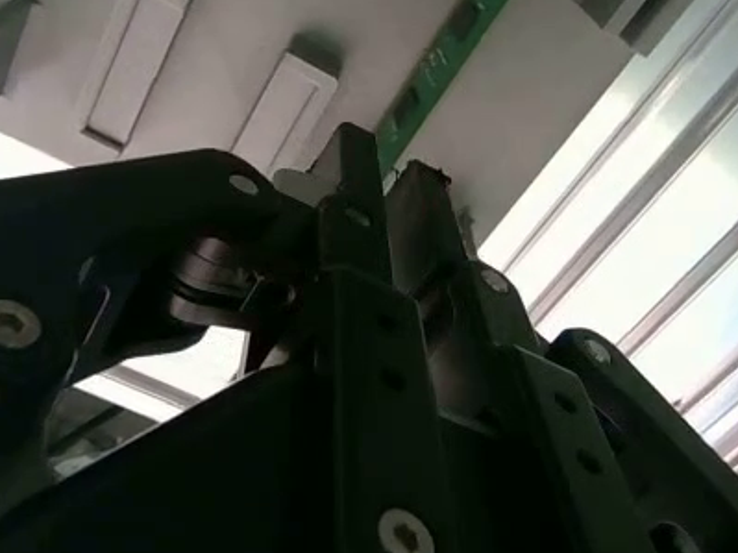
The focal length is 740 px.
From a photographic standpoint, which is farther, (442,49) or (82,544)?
(442,49)

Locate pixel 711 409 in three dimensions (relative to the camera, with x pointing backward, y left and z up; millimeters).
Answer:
(-306, -138, -53)

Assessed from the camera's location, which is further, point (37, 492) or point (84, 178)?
point (84, 178)

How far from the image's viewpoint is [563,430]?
9.1cm

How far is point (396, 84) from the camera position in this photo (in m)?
0.217

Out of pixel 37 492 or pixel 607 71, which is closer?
pixel 37 492

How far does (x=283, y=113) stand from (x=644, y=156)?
0.387 ft

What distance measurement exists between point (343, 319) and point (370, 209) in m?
0.037

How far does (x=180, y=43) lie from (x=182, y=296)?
0.126 m

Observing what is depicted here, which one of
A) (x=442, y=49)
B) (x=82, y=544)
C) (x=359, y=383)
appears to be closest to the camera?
(x=82, y=544)

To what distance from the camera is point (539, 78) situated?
217 millimetres

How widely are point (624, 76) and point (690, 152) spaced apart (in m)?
0.037

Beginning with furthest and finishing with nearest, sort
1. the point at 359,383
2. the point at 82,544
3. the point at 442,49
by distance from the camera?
the point at 442,49 → the point at 359,383 → the point at 82,544

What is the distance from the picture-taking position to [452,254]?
0.434 ft

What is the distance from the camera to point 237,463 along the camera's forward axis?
75mm

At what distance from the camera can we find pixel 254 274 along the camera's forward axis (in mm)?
112

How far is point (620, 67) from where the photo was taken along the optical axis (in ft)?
0.710

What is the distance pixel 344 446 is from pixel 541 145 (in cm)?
17.7

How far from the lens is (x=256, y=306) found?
114 mm

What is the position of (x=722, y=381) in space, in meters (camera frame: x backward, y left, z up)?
(-0.298, -0.139, -0.041)

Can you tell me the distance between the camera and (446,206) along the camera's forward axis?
0.486ft

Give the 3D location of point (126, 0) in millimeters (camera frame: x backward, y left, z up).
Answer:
(-191, 66, 75)

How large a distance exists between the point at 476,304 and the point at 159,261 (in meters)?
0.050
